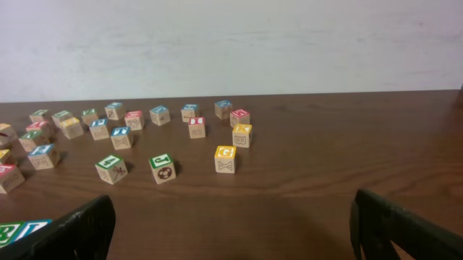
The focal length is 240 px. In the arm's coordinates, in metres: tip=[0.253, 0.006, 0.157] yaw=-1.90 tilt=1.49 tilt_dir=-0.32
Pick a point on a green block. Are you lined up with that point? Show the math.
Green block: at (111, 159)
Going straight down, the gripper lands: below the image
Error right in the image ≈ -0.188 m
Error up in the image ≈ 0.220 m
Image right, in the arm's axes = (cos(yaw), sin(yaw)) = (cos(-1.90), sin(-1.90)) = (-0.323, -0.946)
Image up, in the arm's axes = (-sin(yaw), cos(yaw)) = (0.946, -0.323)
Move = error right * image right + error up * image up = -0.188 * (-0.323, -0.946) + 0.220 * (0.946, -0.323) = (0.269, 0.107) m
New position = tip + move = (0.253, 0.006) + (0.269, 0.107) = (0.522, 0.113) m
Distance to move = sqrt(0.269^2 + 0.107^2) = 0.289 m
Lined up (within 0.02 m)? 0.289 >= 0.02, so no
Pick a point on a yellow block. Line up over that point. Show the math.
Yellow block: at (226, 152)
Going straight down, the gripper lands: below the image
Error right in the image ≈ -0.015 m
Error up in the image ≈ 0.229 m
Image right, in the arm's axes = (cos(yaw), sin(yaw)) = (cos(-1.90), sin(-1.90)) = (-0.323, -0.946)
Image up, in the arm's axes = (-sin(yaw), cos(yaw)) = (0.946, -0.323)
Move = error right * image right + error up * image up = -0.015 * (-0.323, -0.946) + 0.229 * (0.946, -0.323) = (0.221, -0.060) m
New position = tip + move = (0.253, 0.006) + (0.221, -0.060) = (0.474, -0.054) m
Distance to move = sqrt(0.221^2 + (-0.060)^2) = 0.229 m
Lined up already (within 0.02 m)? 0.229 >= 0.02, so no
